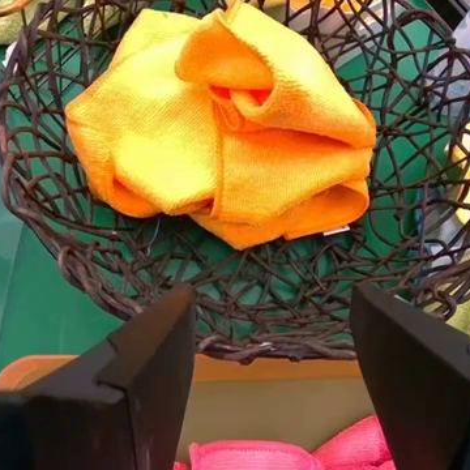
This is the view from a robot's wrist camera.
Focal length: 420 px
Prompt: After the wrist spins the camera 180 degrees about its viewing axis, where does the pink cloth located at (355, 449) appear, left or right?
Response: left

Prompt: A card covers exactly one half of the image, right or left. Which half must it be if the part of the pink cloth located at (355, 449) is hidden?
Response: right

